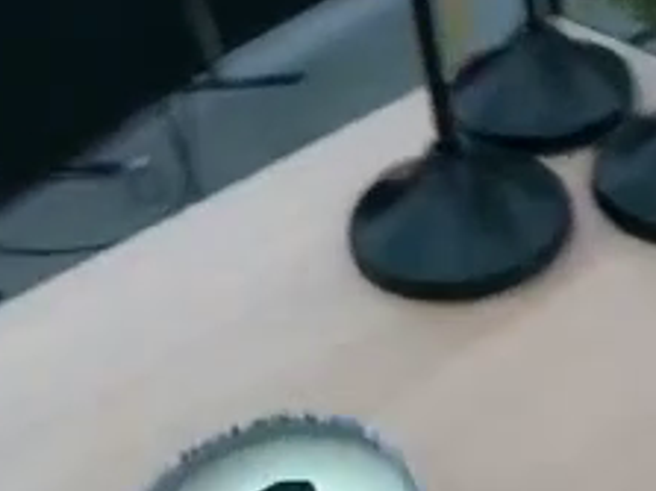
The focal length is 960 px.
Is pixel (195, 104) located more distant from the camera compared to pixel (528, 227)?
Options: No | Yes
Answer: Yes
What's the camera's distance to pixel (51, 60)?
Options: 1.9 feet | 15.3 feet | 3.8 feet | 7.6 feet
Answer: 7.6 feet
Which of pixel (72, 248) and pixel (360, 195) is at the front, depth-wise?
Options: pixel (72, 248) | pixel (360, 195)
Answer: pixel (360, 195)
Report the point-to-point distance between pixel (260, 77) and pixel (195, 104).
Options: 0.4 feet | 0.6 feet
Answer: 0.6 feet
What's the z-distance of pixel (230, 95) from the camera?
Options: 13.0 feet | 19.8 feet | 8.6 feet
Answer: 8.6 feet
